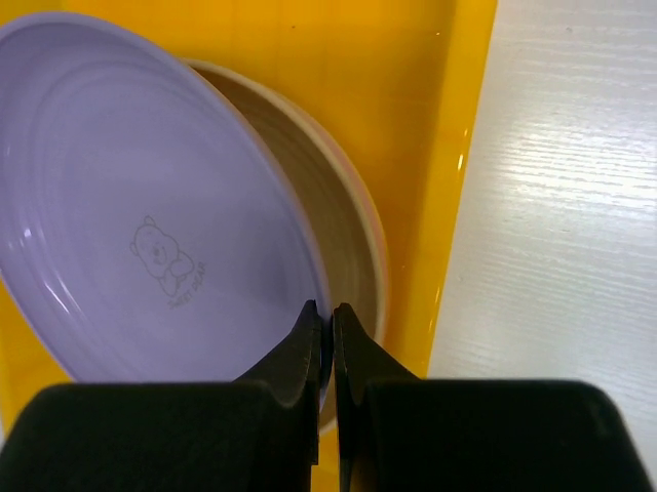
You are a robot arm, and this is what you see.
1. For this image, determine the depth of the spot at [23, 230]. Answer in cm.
That's 19.5cm.
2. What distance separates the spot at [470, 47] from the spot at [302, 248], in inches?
Looks like 3.4in.
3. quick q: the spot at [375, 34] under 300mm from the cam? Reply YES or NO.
YES
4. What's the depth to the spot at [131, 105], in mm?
Roughly 154mm from the viewpoint.
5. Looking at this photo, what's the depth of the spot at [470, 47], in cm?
I'd estimate 12.3cm.
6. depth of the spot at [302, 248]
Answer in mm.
I'd say 151mm.
